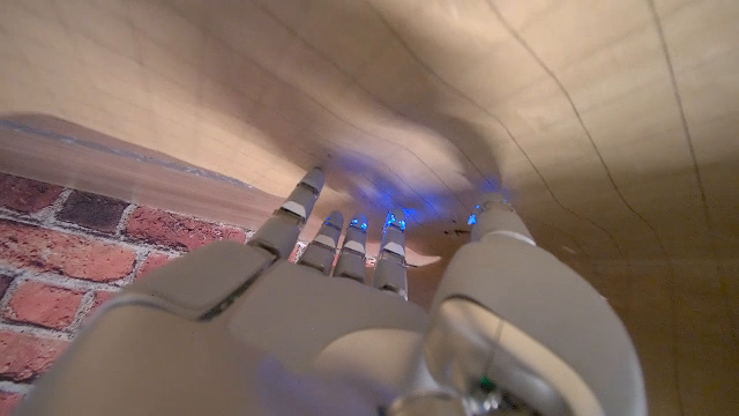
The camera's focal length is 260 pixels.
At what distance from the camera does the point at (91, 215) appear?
17 in

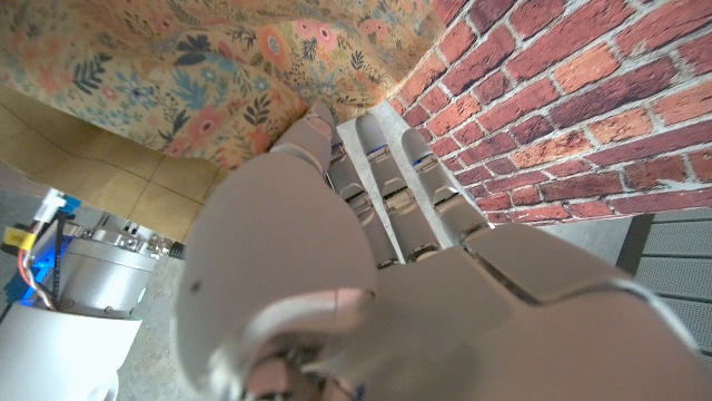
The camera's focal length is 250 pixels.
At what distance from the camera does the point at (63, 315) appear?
6 in

